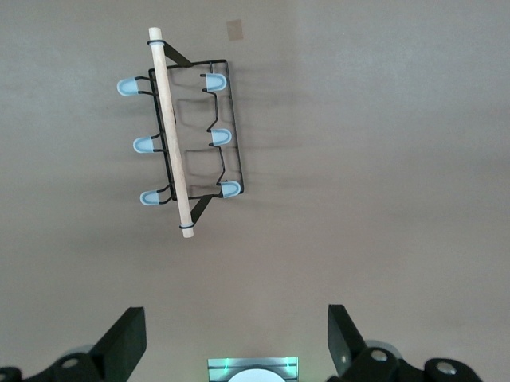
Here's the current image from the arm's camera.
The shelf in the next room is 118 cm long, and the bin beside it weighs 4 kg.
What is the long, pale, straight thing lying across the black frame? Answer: It looks like a wooden rod.
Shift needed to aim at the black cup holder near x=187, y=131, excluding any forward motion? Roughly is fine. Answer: left 11 centimeters and up 14 centimeters
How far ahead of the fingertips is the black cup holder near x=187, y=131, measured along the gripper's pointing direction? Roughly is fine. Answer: 39 centimeters
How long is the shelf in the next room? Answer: 118 cm long
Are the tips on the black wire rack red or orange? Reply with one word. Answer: Neither
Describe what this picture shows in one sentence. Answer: A black wire rack with light blue tips and a pale rod sits on a plain grey-beige surface, with dark gripper fingers at the bottom corners.
